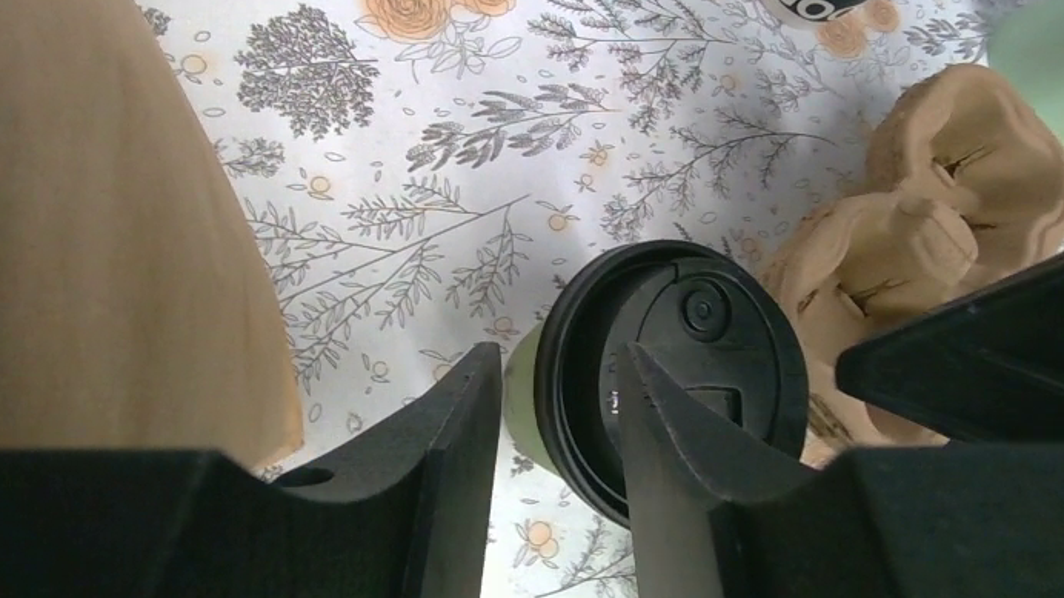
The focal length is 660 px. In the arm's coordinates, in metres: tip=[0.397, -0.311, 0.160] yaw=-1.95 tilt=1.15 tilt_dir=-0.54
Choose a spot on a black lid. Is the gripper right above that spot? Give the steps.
Black lid: pixel (663, 292)
Where the gripper would land: (442, 382)
Gap right in the picture ≈ 0.043 m
Gap up in the picture ≈ 0.020 m
Picture right, in the arm's axes = (cos(yaw), sin(yaw)) = (cos(-1.95), sin(-1.95)) = (-0.370, -0.929)
Picture up, in the arm's axes = (-sin(yaw), cos(yaw)) = (0.929, -0.370)
Move = gap right × picture right + gap up × picture up = 0.043 × (-0.370, -0.929) + 0.020 × (0.929, -0.370) = (0.003, -0.047) m
Goal = tip + move = (0.397, -0.311) + (0.003, -0.047) = (0.400, -0.358) m
Distance to move = √(0.003² + (-0.047)²) = 0.047 m
Lined up (within 0.02 m)? 0.047 ≥ 0.02, so no
